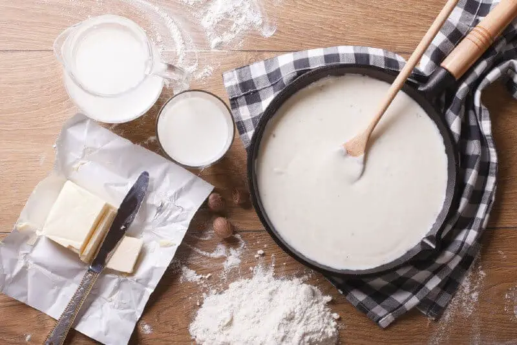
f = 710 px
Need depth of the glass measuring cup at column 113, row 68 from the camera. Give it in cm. About 80.9 cm from the camera.
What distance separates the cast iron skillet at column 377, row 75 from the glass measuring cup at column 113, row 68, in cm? Just about 30.0 cm.
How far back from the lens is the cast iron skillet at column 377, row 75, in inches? Estimated at 31.0 in.
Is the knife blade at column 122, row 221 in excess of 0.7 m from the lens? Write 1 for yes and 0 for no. 1
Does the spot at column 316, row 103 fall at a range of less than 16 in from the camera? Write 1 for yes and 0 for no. 0
